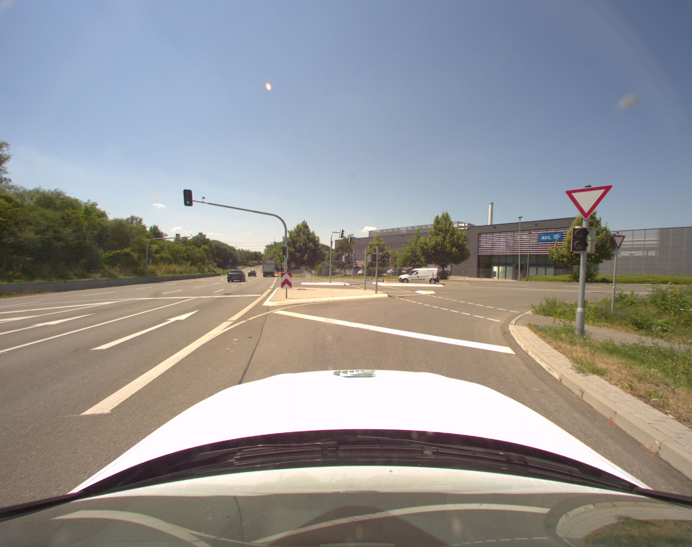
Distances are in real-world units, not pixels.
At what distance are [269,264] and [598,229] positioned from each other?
51.6 metres

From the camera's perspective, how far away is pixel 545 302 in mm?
11219

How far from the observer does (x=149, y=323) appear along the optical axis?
7.67m

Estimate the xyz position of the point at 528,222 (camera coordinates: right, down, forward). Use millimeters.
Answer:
(34997, -9675, 50986)

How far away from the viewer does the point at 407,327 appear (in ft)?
23.7

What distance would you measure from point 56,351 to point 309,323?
5146mm

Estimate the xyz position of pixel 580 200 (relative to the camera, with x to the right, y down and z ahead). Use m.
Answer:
(5.52, -1.69, 6.23)

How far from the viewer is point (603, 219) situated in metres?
28.9

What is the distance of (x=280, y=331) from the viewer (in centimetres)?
644

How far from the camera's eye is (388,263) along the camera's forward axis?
144ft

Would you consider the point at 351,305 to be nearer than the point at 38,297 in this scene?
Yes

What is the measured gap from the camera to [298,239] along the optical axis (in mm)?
51376

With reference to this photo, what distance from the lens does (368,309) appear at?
35.0 feet

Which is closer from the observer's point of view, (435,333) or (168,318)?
(435,333)

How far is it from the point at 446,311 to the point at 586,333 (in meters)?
4.52

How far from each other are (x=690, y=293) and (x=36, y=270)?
39.8 meters

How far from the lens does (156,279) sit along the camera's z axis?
1422 inches

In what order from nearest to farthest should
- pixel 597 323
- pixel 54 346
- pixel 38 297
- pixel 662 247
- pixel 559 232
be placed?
pixel 54 346 < pixel 597 323 < pixel 38 297 < pixel 662 247 < pixel 559 232

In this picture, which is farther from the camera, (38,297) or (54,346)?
(38,297)

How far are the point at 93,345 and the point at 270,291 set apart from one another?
13.4 metres

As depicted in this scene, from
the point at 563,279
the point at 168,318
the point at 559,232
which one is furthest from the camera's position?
the point at 559,232

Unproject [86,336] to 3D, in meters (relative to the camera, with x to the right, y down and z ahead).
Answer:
(-6.22, 1.51, 6.09)

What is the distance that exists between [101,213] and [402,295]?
4732 centimetres
